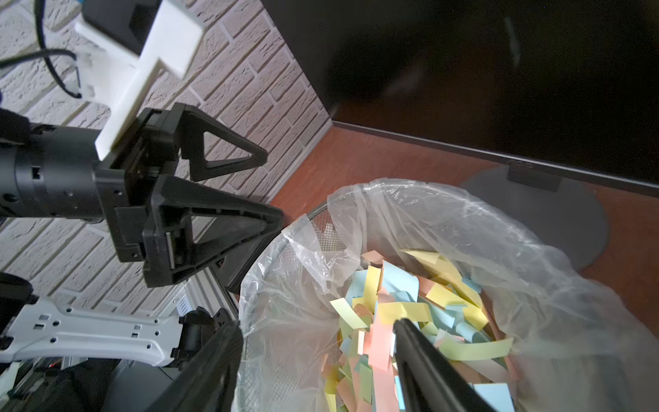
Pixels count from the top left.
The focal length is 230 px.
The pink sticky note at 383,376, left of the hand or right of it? Right, no doubt.
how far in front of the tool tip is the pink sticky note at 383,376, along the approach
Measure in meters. Roughly 0.06 meters ahead of the tips.
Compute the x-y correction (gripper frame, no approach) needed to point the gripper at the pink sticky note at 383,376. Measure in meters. Shift 0.06 meters to the right and 0.14 meters down.
